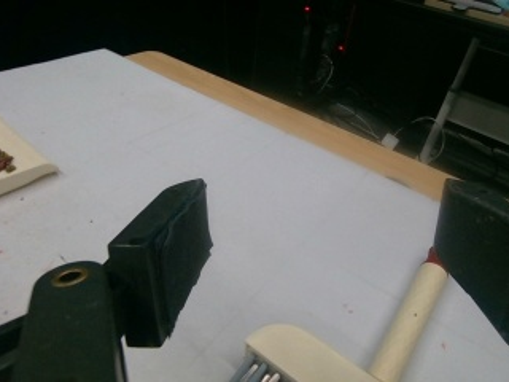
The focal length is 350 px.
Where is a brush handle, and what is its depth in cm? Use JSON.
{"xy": [411, 317], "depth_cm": 24.0}
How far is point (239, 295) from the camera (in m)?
0.26
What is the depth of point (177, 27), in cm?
143.9
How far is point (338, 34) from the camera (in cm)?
185.7
